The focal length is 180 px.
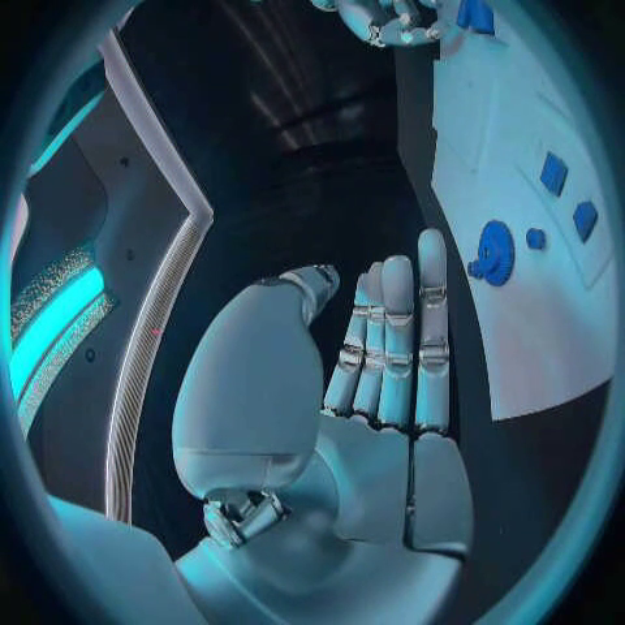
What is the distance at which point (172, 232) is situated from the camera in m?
1.282

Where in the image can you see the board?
[509, 339]

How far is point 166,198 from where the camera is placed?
1214 millimetres
